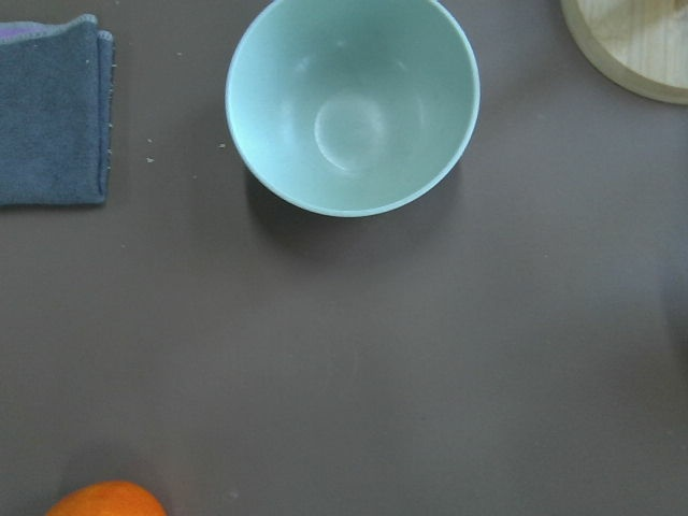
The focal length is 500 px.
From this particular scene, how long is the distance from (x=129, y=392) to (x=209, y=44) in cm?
23.8

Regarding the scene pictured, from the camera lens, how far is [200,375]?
0.32 meters

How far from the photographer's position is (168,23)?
0.34m

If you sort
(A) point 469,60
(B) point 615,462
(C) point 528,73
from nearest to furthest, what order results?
(A) point 469,60, (B) point 615,462, (C) point 528,73

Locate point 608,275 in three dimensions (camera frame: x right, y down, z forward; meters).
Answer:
(0.159, 0.012, 0.300)

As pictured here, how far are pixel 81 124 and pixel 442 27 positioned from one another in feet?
0.78

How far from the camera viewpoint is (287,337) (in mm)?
314

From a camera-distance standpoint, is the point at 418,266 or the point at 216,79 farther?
the point at 216,79

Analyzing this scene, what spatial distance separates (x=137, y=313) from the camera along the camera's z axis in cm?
32.5

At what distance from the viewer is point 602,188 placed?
0.31m

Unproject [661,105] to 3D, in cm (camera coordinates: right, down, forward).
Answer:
(19.7, -9.4, 30.8)

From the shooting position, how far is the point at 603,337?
11.68 inches

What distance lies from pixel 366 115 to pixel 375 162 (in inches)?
1.24

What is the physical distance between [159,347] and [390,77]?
22.7 cm

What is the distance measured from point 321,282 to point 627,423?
0.20 m

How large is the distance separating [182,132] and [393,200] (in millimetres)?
161

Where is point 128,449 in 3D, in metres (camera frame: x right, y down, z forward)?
(-0.138, 0.123, 0.316)

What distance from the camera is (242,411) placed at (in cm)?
31.2

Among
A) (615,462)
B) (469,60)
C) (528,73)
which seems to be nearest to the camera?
(469,60)

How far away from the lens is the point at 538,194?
0.31 meters

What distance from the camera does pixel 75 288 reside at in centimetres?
33.0

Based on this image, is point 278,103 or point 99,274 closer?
point 278,103
